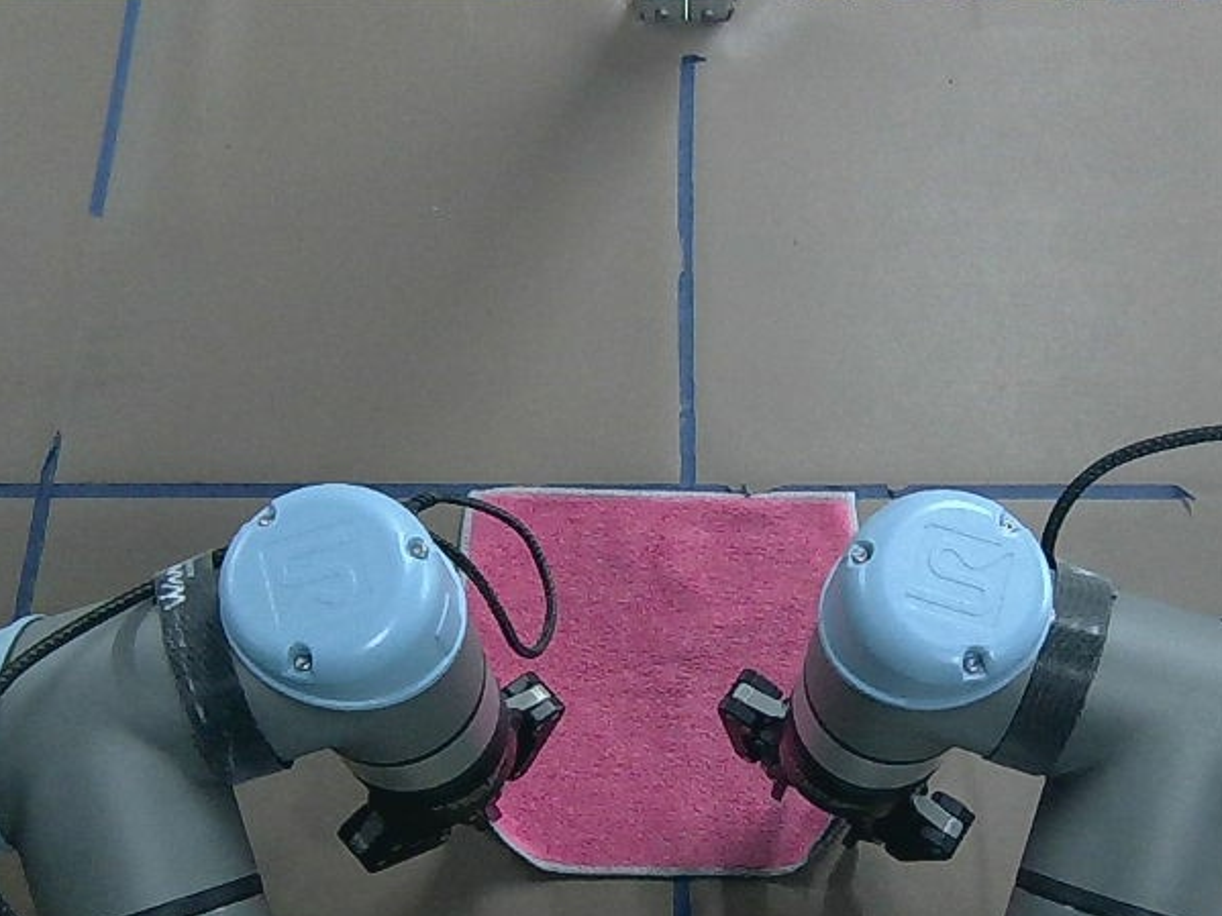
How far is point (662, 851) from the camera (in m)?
0.81
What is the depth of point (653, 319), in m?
0.94
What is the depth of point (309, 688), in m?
0.48
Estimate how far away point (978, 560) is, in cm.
49.2
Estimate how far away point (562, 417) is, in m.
0.92
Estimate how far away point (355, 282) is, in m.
0.94
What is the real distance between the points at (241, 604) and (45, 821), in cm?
10.1
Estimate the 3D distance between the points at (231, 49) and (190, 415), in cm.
30.0
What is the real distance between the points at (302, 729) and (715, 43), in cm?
71.0
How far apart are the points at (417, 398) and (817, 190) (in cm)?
31.0
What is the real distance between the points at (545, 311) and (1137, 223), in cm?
40.7
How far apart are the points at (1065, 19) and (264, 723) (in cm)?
82.9
